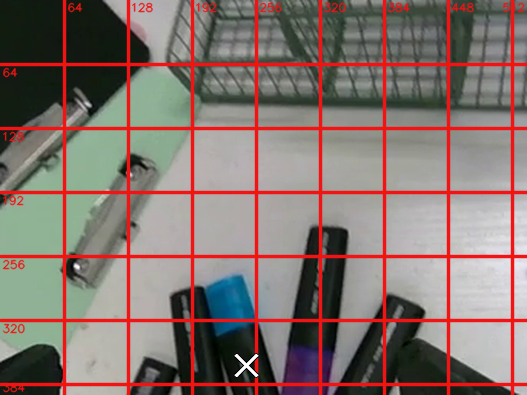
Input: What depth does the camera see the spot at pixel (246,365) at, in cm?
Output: 34.7cm or so.
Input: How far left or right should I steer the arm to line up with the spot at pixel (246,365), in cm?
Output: From here, 0.4cm right.
